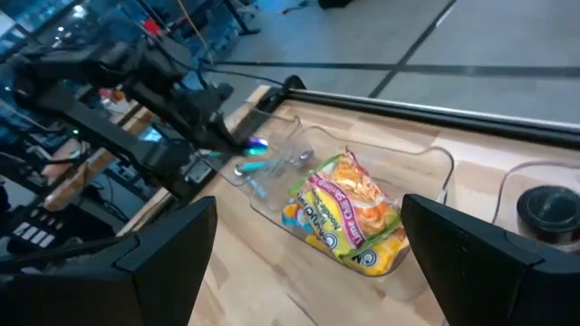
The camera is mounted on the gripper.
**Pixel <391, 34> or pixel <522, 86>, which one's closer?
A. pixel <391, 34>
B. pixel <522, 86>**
B. pixel <522, 86>

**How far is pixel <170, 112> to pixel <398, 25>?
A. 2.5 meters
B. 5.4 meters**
A. 2.5 meters

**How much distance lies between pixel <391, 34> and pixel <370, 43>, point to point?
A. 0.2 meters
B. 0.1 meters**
A. 0.2 meters

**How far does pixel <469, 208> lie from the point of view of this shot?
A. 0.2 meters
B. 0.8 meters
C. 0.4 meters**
C. 0.4 meters

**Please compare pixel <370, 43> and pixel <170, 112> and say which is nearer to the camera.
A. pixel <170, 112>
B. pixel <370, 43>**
A. pixel <170, 112>

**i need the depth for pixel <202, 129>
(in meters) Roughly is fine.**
0.5 meters

